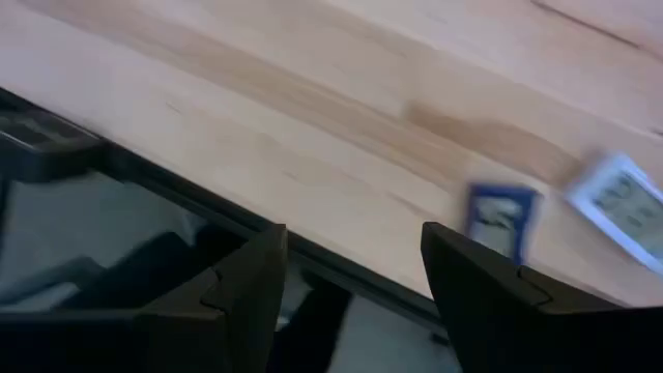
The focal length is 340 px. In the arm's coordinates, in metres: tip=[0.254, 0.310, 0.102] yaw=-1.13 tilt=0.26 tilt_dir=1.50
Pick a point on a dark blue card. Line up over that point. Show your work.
Dark blue card: at (498, 220)
Where the gripper would land: (386, 175)
Error right in the picture ≈ 0.067 m
Error up in the picture ≈ -0.020 m
Picture right, in the arm's axes = (cos(yaw), sin(yaw)) = (cos(-1.13), sin(-1.13)) = (0.427, -0.904)
Picture up, in the arm's axes = (-sin(yaw), cos(yaw)) = (0.904, 0.427)
Move = error right · picture right + error up · picture up = 0.067 · (0.427, -0.904) + (-0.020) · (0.904, 0.427) = (0.011, -0.069) m
New position = tip + move = (0.254, 0.310) + (0.011, -0.069) = (0.265, 0.241) m
Distance to move = √(0.011² + (-0.069)²) = 0.070 m
Lined up before the move (within 0.02 m)? 0.070 ≥ 0.02, so no
